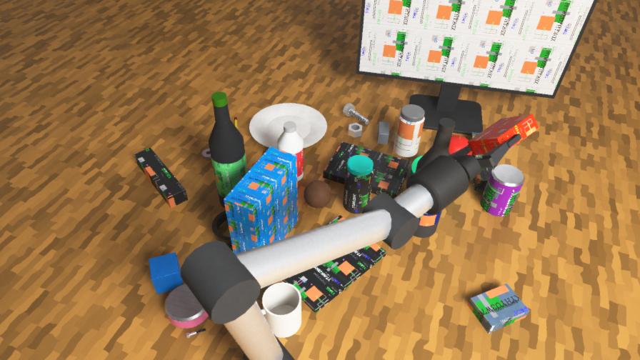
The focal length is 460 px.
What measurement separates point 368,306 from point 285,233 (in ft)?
0.807

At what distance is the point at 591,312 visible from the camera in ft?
3.039

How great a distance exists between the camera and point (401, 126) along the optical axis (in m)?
1.196

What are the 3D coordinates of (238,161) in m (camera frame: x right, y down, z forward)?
(-0.180, -0.042, 1.010)

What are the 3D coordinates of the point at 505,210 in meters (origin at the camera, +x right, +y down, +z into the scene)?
(0.440, 0.072, 1.089)

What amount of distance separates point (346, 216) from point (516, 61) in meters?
0.636

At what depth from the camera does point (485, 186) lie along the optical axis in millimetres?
1155

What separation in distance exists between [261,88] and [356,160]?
588 millimetres

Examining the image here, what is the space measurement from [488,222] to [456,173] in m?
0.460

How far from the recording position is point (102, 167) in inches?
47.48

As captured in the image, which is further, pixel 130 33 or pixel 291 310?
pixel 130 33

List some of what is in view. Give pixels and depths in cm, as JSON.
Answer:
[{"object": "box", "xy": [503, 133], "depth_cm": 74.5}, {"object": "mug", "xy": [282, 304], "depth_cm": 92.1}, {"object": "jar", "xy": [408, 130], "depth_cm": 118.8}]

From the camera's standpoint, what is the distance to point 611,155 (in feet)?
4.206

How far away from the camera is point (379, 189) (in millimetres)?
1138

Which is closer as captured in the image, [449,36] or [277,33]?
[449,36]

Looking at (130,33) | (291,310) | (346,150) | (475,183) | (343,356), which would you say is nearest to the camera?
(343,356)

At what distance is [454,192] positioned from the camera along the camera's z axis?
27.26 inches

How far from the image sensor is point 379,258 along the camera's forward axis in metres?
1.003
